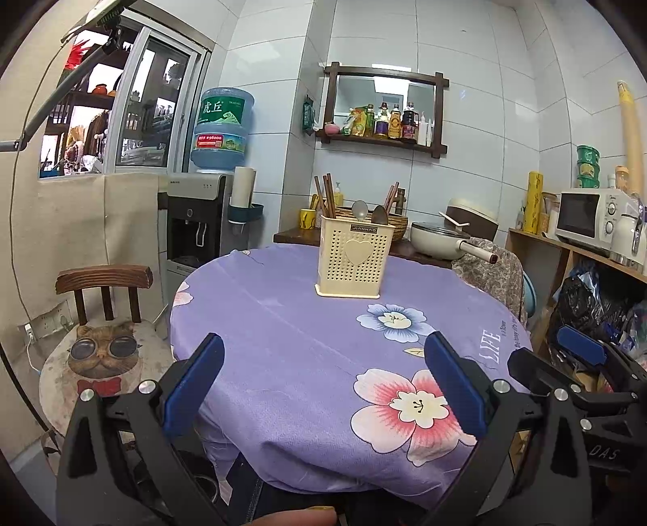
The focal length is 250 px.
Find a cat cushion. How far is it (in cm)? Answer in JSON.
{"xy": [120, 364], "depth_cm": 30.9}
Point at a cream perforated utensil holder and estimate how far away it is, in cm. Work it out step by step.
Position in the image: (354, 249)
Opposite edges: (319, 255), (385, 262)
Size in pixels = sqrt((385 - 319)^2 + (262 - 255)^2) = 66 px
Actual size: about 13.6 cm
Depth = focal length * actual size / size in pixels = 250 * 13.6 / 66 = 51.5 cm
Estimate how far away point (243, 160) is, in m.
1.084
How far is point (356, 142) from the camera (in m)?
1.365
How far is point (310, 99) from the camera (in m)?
1.143
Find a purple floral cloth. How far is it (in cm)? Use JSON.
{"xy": [324, 391], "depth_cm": 24.2}
